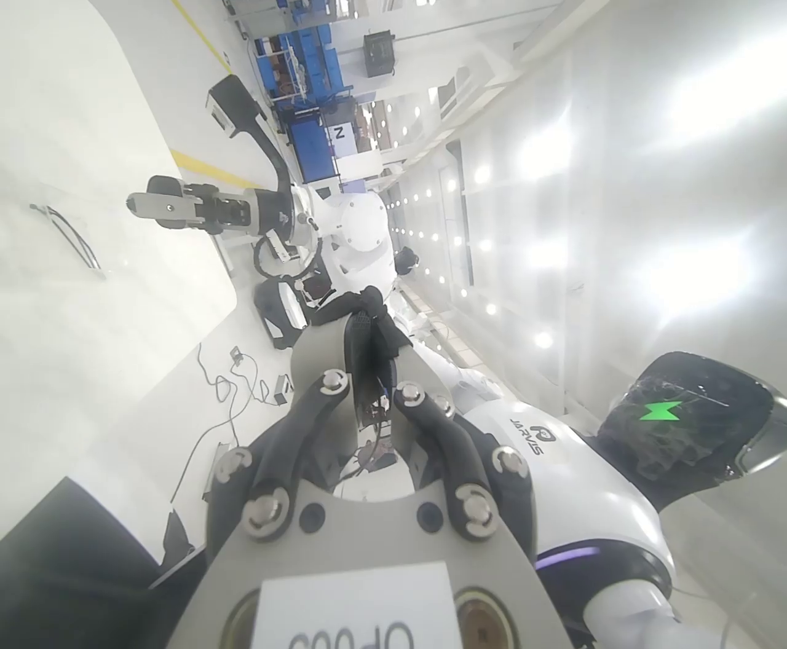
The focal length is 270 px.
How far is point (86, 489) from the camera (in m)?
0.560
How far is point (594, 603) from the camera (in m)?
0.318
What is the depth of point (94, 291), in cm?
36.6
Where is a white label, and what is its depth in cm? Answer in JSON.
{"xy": [403, 607], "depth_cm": 4.6}
